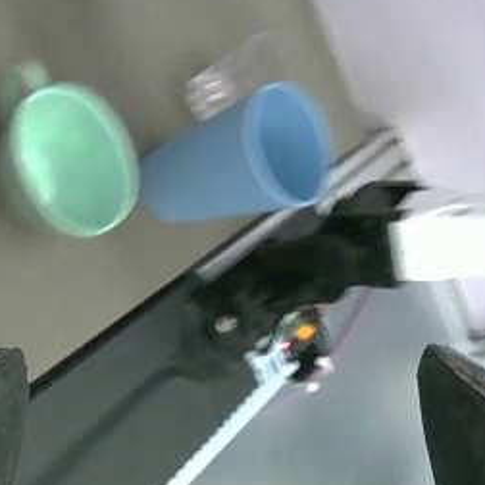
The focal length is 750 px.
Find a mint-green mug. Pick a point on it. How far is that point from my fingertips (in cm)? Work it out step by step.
Where the fingertips would meet: at (220, 363), depth: about 14.9 cm
Mint-green mug: at (66, 158), depth: about 51.2 cm
Ahead = object depth - fingertip depth = 51.2 - 14.9 = 36.3 cm
Right of the fingertips: about -10.3 cm
Down from the fingertips: about -9.3 cm
Total distance = sqrt(ahead^2 + right^2 + down^2) = sqrt(36.3^2 + (-10.3)^2 + (-9.3)^2) = 38.9 cm
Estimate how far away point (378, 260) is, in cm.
56.3
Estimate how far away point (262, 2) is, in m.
0.74
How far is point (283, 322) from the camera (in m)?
0.66
